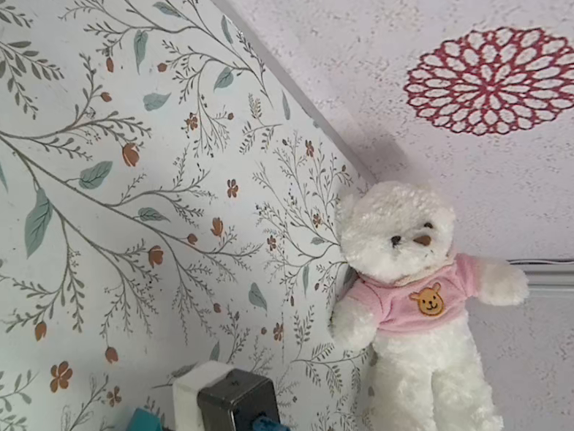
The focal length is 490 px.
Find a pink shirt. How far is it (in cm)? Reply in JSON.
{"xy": [426, 303], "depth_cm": 55.5}
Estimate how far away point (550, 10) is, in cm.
43.2
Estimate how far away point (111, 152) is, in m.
0.357
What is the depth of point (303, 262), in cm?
52.7
